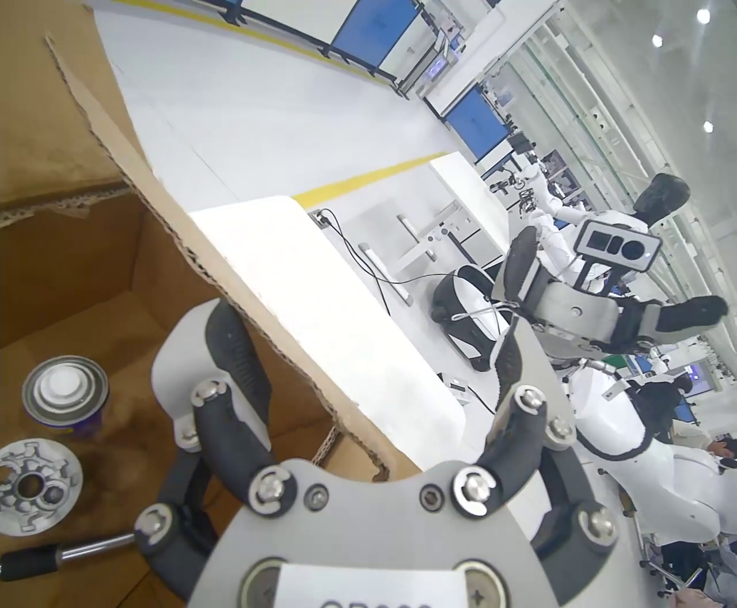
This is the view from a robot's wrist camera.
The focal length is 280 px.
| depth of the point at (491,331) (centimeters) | 171.0 |
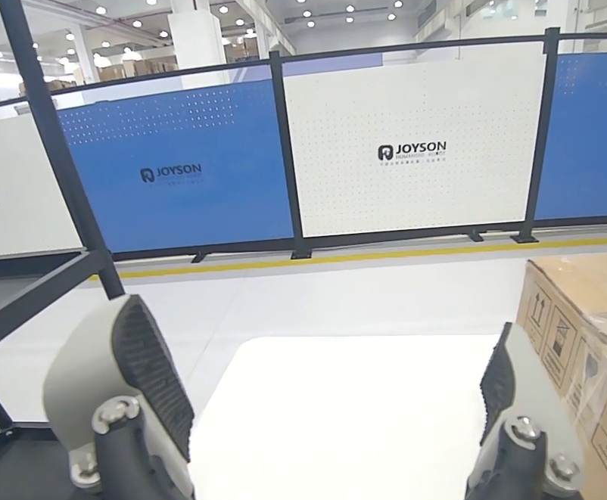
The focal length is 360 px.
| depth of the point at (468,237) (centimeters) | 238.4 |
